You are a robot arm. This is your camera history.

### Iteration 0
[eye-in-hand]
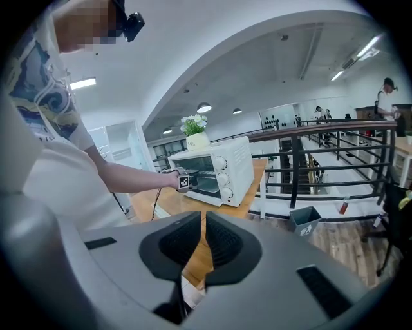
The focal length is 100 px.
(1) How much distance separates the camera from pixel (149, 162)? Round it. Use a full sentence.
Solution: Pixel (149, 162) appears at a camera distance of 9 ft.
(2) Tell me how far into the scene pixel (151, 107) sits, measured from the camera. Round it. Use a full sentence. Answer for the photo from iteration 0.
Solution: Pixel (151, 107) appears at a camera distance of 7 ft.
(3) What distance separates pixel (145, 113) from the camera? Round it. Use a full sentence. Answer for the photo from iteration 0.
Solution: The distance between the lens and pixel (145, 113) is 8 ft.

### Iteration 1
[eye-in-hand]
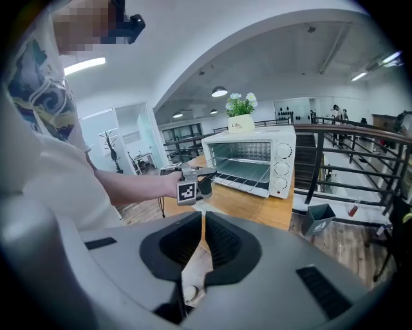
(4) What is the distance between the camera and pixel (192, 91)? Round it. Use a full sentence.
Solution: The camera is separated from pixel (192, 91) by 12 ft.
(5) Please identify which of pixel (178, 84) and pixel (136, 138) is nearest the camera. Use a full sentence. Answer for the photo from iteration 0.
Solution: In the comparison between pixel (178, 84) and pixel (136, 138), the closer to the camera is pixel (178, 84).
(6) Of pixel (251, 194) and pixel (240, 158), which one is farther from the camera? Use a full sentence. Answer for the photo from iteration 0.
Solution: Of pixel (240, 158) and pixel (251, 194), the one farther from the camera is pixel (251, 194).
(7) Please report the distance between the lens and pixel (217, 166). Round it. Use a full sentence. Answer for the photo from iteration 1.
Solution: The photo places pixel (217, 166) at a depth of 2 ft.
